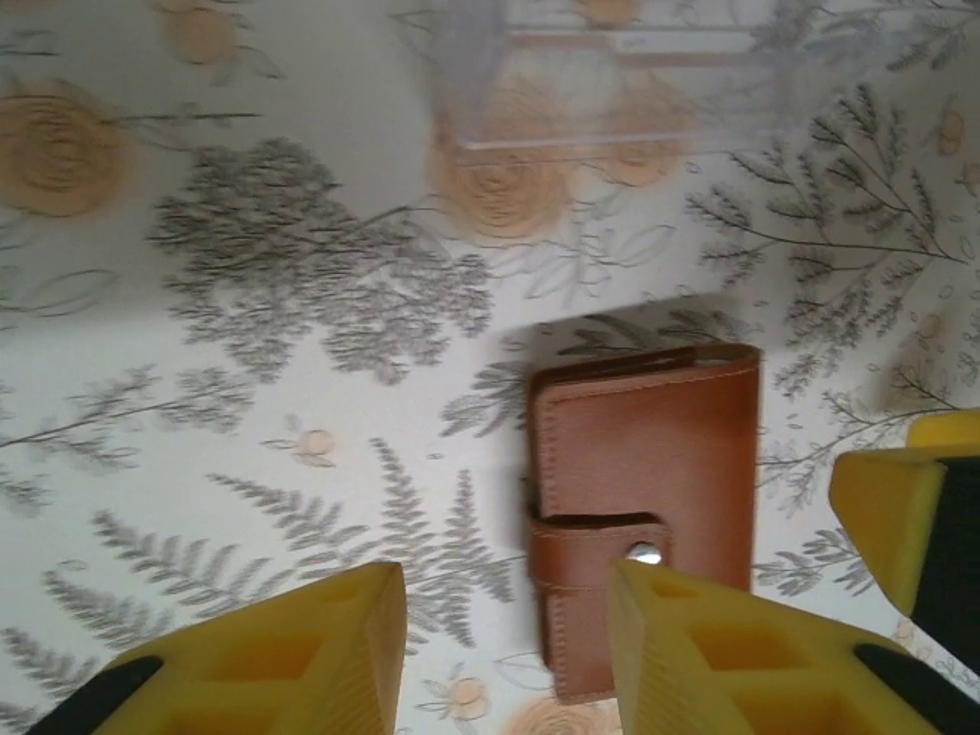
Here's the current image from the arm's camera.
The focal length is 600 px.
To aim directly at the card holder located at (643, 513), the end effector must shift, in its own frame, down.
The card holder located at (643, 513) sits 8.9 centimetres from the gripper's fingertips.
